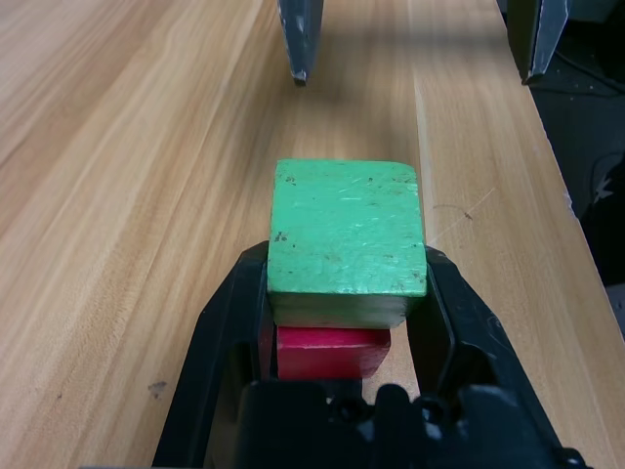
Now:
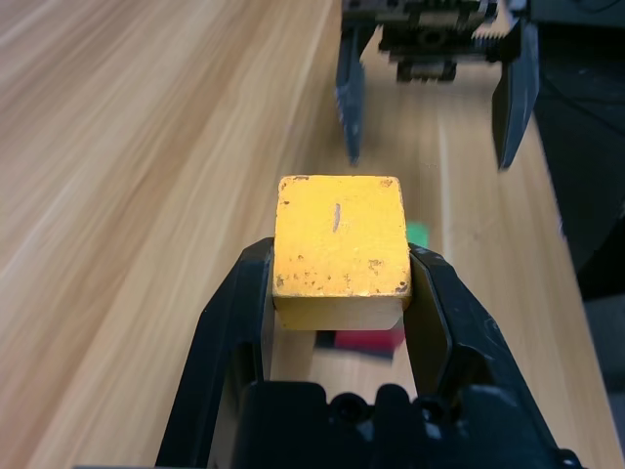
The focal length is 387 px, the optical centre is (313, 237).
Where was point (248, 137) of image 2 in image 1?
[172, 92]
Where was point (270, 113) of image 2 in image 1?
[202, 65]
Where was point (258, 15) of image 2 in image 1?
out of view
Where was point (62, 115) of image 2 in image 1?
out of view
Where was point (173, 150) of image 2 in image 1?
[67, 108]
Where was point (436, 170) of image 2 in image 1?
[413, 134]
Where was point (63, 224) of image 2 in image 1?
out of view
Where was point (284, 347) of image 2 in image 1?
hidden
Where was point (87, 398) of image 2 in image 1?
out of view
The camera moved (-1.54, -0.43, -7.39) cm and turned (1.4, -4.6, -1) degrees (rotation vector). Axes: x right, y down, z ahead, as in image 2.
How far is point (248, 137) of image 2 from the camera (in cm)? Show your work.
In image 1: (172, 92)
Lens distortion: small
Without the rotation = (172, 92) rotated by (-1.4, 4.6, 1) degrees = (210, 104)
Disparity in x = 210 − 248 = -38 px
Pixels from centre = 210 − 313 = -103 px
Depth = (focal length × move right − pixels from centre × move ahead) ÷ disparity = (387 × (-1.54) − (-103) × (-7.39)) ÷ (-38) = (-595.98 − 761.17) ÷ (-38) = -1357.15 ÷ (-38) = 35.7 cm
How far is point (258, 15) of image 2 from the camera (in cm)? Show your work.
In image 1: out of view, so can't triangulate
Depth ≈ 49.0 cm
